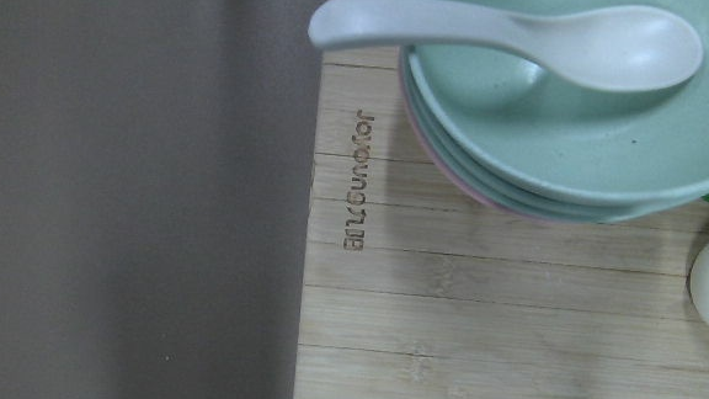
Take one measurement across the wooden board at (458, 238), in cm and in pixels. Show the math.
Real size ~ 19.5 cm
Opposite edges: (309, 225), (693, 259)
Size in pixels = sqrt((693 - 309)**2 + (259 - 225)**2) = 386 px
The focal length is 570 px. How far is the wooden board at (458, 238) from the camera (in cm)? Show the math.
Distance = focal length * real size / size in pixels = 570 * 19.5 / 386 = 28.8 cm
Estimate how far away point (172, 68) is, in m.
0.299
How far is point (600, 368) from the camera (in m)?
0.290
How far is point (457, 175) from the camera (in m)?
0.222
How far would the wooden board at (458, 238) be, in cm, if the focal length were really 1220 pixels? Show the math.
Distance = focal length * real size / size in pixels = 1220 * 19.5 / 386 = 61.6 cm
